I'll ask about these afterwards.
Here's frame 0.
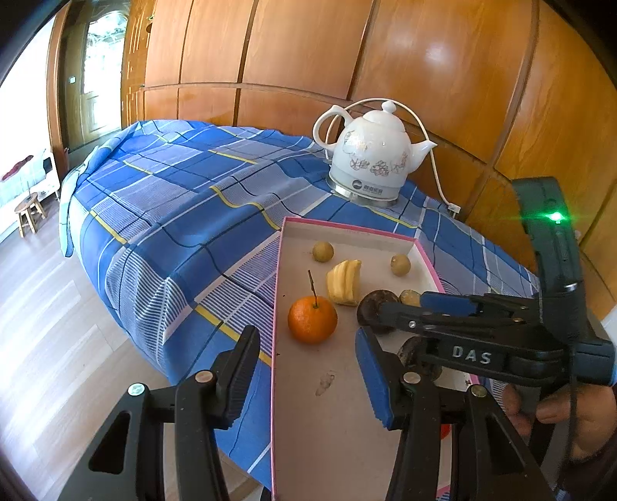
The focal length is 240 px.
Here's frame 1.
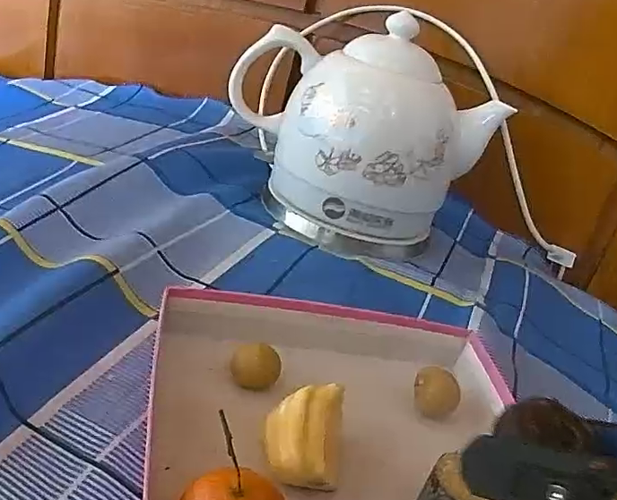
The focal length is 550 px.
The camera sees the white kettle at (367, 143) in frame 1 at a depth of 40.8 cm.
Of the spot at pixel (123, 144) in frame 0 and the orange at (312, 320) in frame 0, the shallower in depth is the orange at (312, 320) in frame 0.
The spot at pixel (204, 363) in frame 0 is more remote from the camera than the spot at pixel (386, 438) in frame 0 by 3.0 cm.
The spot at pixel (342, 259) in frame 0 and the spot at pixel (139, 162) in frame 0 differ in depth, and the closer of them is the spot at pixel (342, 259) in frame 0.
